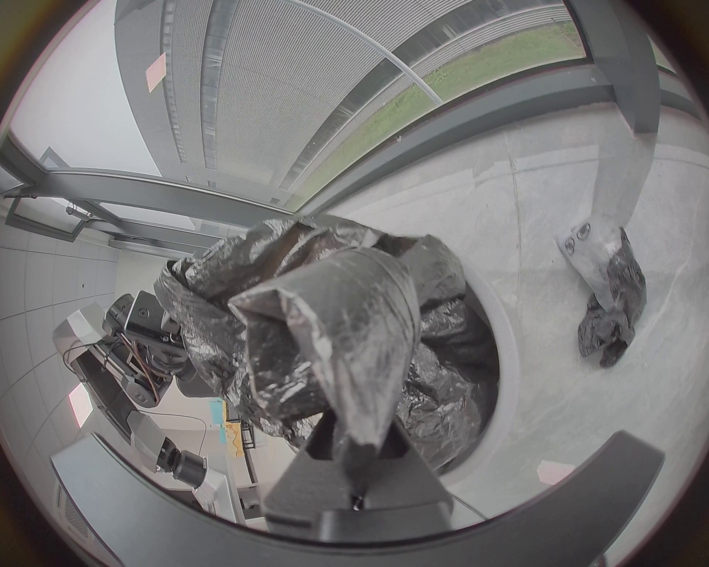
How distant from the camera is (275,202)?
1008 mm

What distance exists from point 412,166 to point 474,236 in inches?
10.71

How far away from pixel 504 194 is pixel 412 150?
0.830 ft

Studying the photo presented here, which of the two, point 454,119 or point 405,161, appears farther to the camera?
point 405,161

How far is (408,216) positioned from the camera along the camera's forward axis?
45.3cm

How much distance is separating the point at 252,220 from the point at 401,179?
3.048 feet

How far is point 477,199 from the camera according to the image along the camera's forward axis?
310mm

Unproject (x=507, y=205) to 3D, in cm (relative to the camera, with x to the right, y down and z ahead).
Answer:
(26.8, -13.7, 26.2)

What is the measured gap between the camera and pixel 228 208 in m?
0.94

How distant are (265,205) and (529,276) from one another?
4.032ft

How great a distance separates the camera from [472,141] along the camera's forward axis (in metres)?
0.31

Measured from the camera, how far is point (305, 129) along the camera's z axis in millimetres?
462

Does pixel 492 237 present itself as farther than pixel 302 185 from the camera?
No

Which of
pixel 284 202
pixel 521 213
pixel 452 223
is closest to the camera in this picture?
pixel 521 213

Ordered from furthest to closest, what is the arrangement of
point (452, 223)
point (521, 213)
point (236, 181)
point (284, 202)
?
1. point (284, 202)
2. point (236, 181)
3. point (452, 223)
4. point (521, 213)

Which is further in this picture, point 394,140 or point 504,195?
point 394,140

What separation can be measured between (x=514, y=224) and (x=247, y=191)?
112.2cm

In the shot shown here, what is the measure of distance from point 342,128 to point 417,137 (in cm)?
22.1

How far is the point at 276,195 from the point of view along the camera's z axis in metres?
0.92

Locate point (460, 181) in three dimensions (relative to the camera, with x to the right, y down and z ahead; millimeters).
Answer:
(222, -216, 339)

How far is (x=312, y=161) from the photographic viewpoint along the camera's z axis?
620 mm

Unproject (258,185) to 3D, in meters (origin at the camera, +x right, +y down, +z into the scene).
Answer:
(-0.470, -0.487, 0.813)

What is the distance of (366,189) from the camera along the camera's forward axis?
0.61 metres
